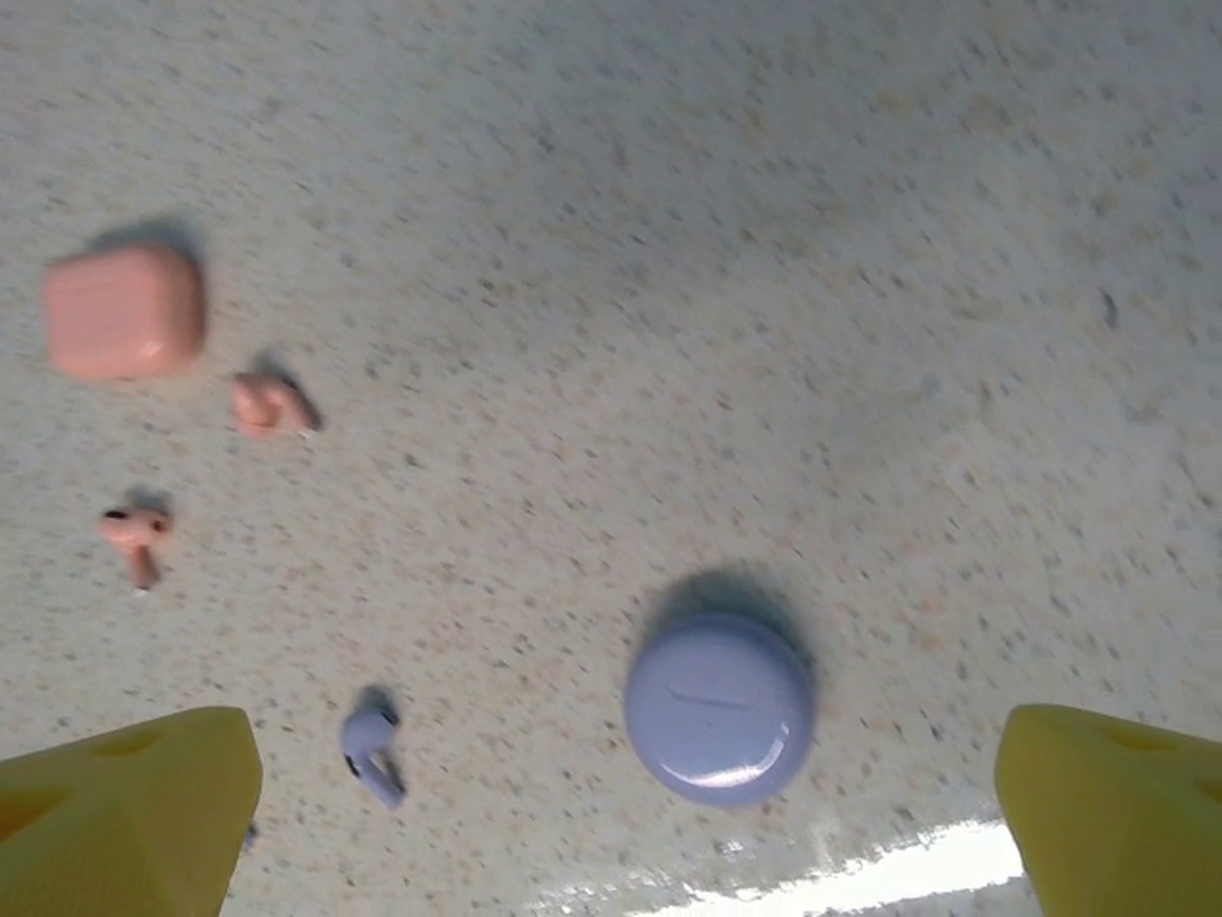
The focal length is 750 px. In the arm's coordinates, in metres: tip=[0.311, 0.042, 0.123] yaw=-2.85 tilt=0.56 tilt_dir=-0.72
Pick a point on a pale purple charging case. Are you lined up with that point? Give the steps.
Pale purple charging case: at (718, 698)
Where the gripper would land: (758, 599)
Offset right in the picture: about -0.008 m
Offset up in the picture: about -0.022 m
Picture right, in the arm's axes = (cos(yaw), sin(yaw)) = (cos(-2.85), sin(-2.85)) = (-0.958, -0.287)
Picture up, in the arm's axes = (-sin(yaw), cos(yaw)) = (0.287, -0.958)
Move = offset right * picture right + offset up * picture up = -0.008 * (-0.958, -0.287) + (-0.022) * (0.287, -0.958) = (0.001, 0.023) m
New position = tip + move = (0.311, 0.042) + (0.001, 0.023) = (0.312, 0.065) m
Distance to move = sqrt(0.001^2 + 0.023^2) = 0.023 m
Lined up (within 0.02 m)? 0.023 >= 0.02, so no
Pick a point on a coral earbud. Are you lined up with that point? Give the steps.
Coral earbud: at (134, 530)
Where the gripper would land: (758, 599)
Offset right in the picture: about -0.213 m
Offset up in the picture: about 0.016 m
Picture right, in the arm's axes = (cos(yaw), sin(yaw)) = (cos(-2.85), sin(-2.85)) = (-0.958, -0.287)
Picture up, in the arm's axes = (-sin(yaw), cos(yaw)) = (0.287, -0.958)
Move = offset right * picture right + offset up * picture up = -0.213 * (-0.958, -0.287) + 0.016 * (0.287, -0.958) = (0.209, 0.046) m
New position = tip + move = (0.311, 0.042) + (0.209, 0.046) = (0.520, 0.088) m
Distance to move = sqrt(0.209^2 + 0.046^2) = 0.214 m
Lined up (within 0.02 m)? 0.214 >= 0.02, so no
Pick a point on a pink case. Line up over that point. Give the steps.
Pink case: at (125, 306)
Where the gripper would land: (758, 599)
Offset right in the picture: about -0.201 m
Offset up in the picture: about 0.091 m
Picture right, in the arm's axes = (cos(yaw), sin(yaw)) = (cos(-2.85), sin(-2.85)) = (-0.958, -0.287)
Picture up, in the arm's axes = (-sin(yaw), cos(yaw)) = (0.287, -0.958)
Move = offset right * picture right + offset up * picture up = -0.201 * (-0.958, -0.287) + 0.091 * (0.287, -0.958) = (0.219, -0.029) m
New position = tip + move = (0.311, 0.042) + (0.219, -0.029) = (0.530, 0.013) m
Distance to move = sqrt(0.219^2 + (-0.029)^2) = 0.221 m
Lined up to begin with (within 0.02 m)? 0.221 >= 0.02, so no
